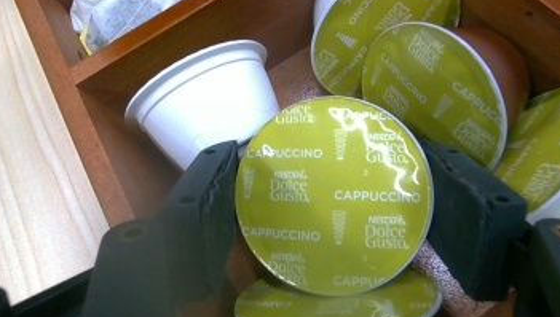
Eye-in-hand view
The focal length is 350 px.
Where along the depth axis is the capsule at <334, 195>, counting from the camera?
=> Estimated at 3.2 in.
Is the gap between the camera and the surface at <347, 233> smaller than 5 in?
=> yes
How far is the surface at <329, 295> from where the picture was taken?
=> That's 3.2 in.
Please tell me the depth of the surface at <329, 292> as seen from the camera.
=> 3.2 in, roughly.
how far away is the capsule at <334, 195> from the surface at <509, 150>
=> Estimated: 2.2 in.
Checking: how far is the surface at <390, 85> from my camera right now?
=> Looks like 4.4 in.
Say which is more distant from the camera: the surface at <34, 90> or the surface at <509, 150>.
=> The surface at <34, 90> is the more distant one.
